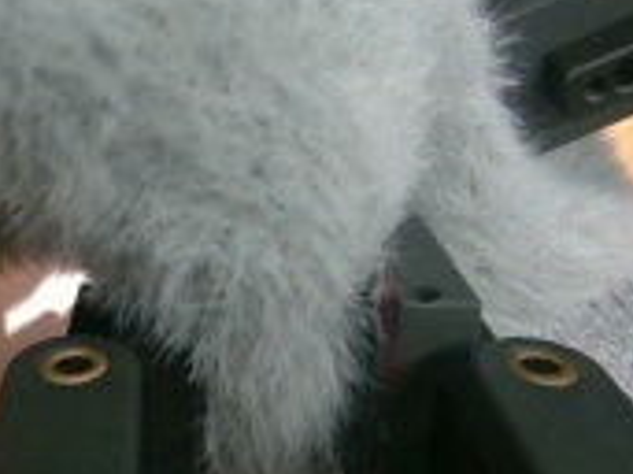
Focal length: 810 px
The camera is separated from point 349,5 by 3.2 inches.
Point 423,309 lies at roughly 3.2 inches from the camera.
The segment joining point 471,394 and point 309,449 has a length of 0.8 inches.
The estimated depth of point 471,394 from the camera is 2.9 inches.
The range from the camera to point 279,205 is 3.1 inches.
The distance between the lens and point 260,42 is 3.0 inches.
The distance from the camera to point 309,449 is 3.3 inches.
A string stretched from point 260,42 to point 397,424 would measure 1.6 inches.
